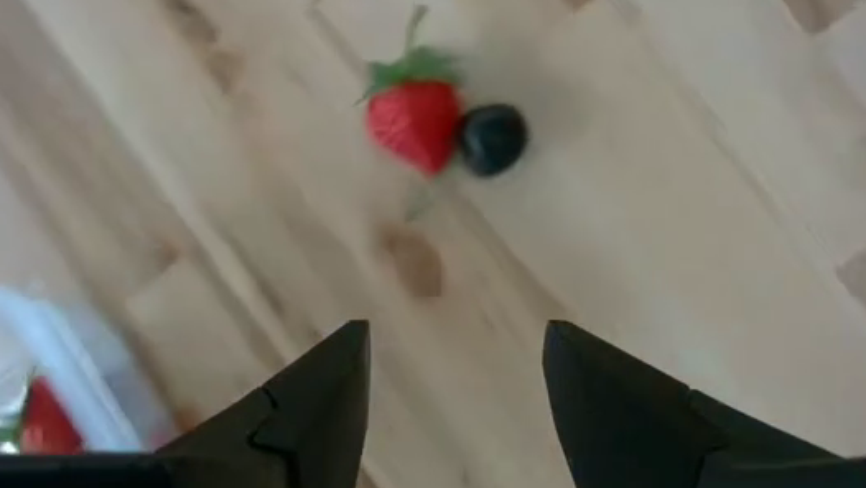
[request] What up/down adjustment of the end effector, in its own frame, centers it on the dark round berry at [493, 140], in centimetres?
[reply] You'd move 3.1 centimetres up.
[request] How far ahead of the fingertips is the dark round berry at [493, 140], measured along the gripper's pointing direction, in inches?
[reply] 3.2 inches from the fingertips.
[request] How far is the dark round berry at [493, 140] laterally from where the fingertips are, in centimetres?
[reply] Approximately 1.4 centimetres to the right.
